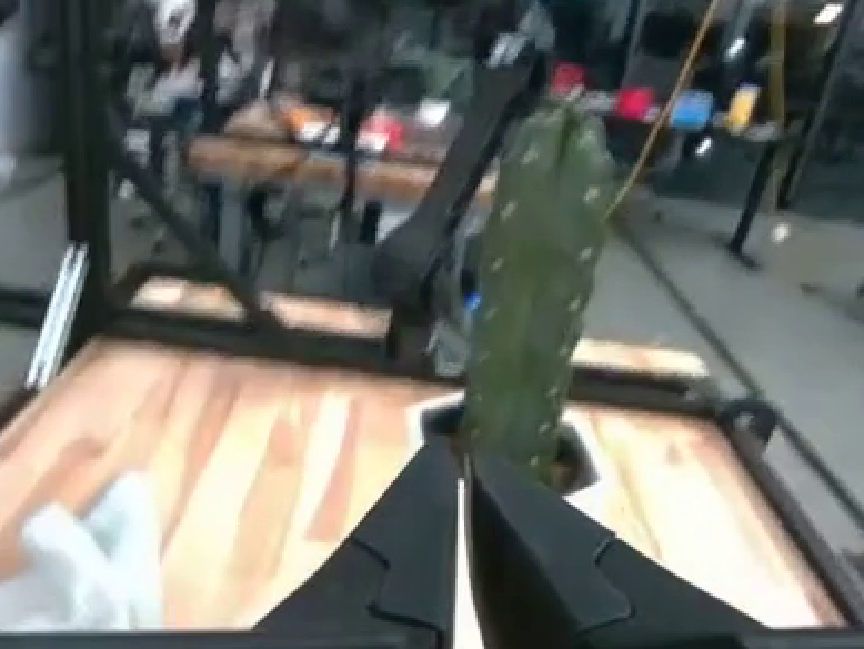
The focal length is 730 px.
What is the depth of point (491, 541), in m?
0.090
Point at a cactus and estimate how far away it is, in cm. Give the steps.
Location: (547, 225)
Edge pixels: (477, 274), (588, 300)
Size in the image = sqrt((588 - 477)**2 + (300 - 274)**2) = 114 px
True size ~ 6.7 cm
Distance from the camera = focal length * true size / size in the image = 730 * 6.7 / 114 = 42.9 cm
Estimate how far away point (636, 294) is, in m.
3.749
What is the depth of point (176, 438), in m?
0.679
